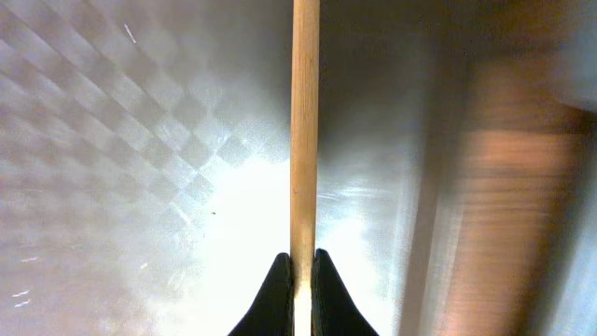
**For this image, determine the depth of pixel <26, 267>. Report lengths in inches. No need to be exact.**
7 inches

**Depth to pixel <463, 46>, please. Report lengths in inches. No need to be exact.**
4 inches

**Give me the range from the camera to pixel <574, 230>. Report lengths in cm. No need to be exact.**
13 centimetres

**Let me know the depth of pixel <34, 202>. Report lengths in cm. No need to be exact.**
16 centimetres

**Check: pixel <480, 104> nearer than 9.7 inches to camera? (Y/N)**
Y

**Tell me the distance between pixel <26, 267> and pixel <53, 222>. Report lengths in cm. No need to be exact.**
4 centimetres

